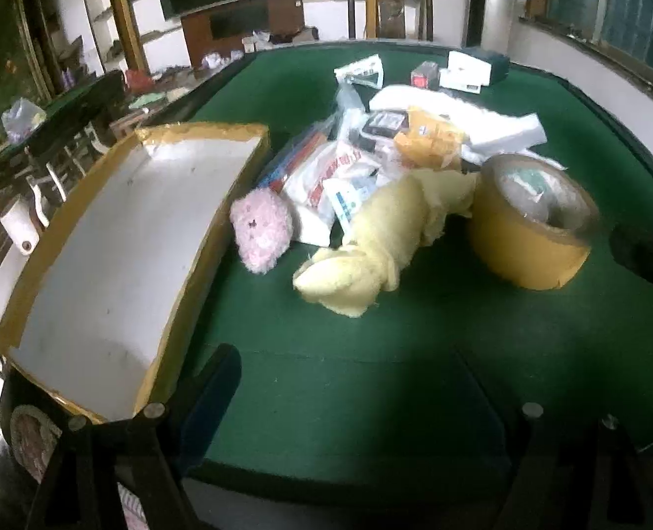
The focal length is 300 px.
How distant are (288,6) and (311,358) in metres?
2.596

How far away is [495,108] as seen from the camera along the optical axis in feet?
1.138

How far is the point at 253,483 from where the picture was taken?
0.400 feet

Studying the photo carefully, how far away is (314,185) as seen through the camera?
202mm

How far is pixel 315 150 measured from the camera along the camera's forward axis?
0.235 meters

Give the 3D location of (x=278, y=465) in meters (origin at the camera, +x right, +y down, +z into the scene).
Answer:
(-0.026, 0.101, 0.128)

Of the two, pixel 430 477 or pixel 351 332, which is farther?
pixel 351 332

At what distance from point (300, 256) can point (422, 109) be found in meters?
0.172

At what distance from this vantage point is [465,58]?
40.1 centimetres

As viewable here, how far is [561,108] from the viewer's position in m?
0.371

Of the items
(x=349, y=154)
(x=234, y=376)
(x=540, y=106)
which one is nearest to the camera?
(x=234, y=376)

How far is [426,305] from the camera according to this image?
176 millimetres

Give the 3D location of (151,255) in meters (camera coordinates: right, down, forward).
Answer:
(-0.139, -0.008, 0.213)

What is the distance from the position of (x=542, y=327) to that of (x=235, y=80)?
59.1 cm

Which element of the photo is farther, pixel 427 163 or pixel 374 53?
pixel 374 53

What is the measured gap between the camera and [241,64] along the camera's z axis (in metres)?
0.544

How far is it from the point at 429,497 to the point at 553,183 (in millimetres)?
224

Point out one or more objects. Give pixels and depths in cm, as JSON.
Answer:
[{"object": "green felt table", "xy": [346, 400], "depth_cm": 14.7}, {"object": "shallow white box", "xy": [124, 247], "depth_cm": 21.9}, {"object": "small pink plush", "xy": [260, 231], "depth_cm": 18.2}, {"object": "yellow plush toy", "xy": [385, 236], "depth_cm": 17.3}]
